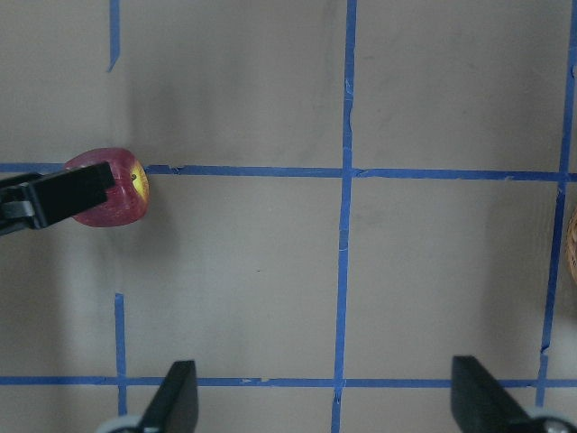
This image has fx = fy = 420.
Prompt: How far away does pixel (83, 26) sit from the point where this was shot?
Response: 426 mm

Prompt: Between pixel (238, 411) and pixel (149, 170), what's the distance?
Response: 289 mm

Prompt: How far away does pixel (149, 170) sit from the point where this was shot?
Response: 445 mm

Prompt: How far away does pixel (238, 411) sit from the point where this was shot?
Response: 481 mm

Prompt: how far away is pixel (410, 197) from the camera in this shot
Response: 454 mm

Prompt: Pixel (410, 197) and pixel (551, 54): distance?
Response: 208 mm

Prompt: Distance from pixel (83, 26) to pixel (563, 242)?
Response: 560 mm

